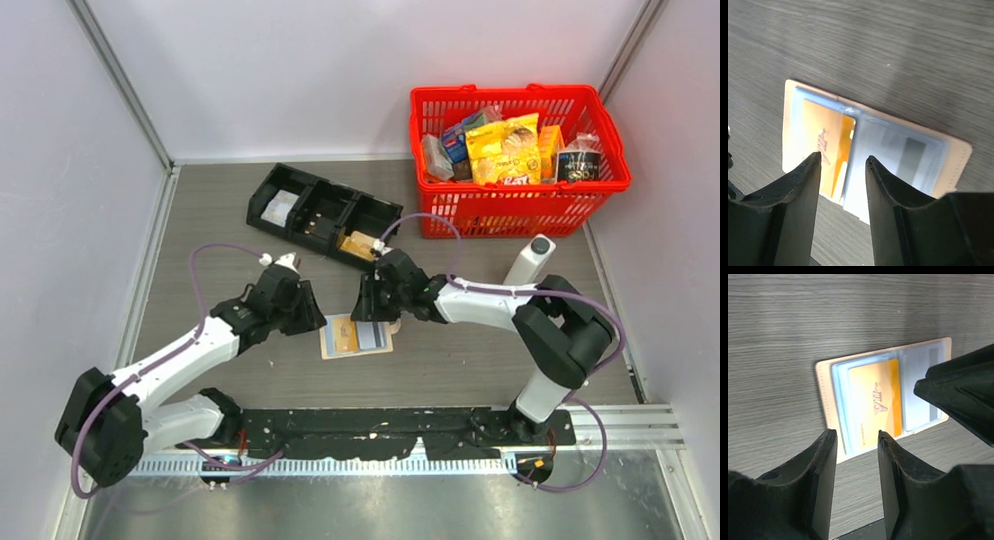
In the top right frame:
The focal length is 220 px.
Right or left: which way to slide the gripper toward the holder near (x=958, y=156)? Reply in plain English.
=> Looks like right.
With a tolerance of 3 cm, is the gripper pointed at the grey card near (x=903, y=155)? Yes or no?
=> No
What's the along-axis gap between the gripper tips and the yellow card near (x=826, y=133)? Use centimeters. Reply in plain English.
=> Close to 3.8 cm.
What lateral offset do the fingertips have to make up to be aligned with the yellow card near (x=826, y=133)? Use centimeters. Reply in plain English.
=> Best guess: 1.5 cm left.
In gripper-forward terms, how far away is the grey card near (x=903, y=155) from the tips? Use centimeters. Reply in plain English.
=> Approx. 0.6 cm.
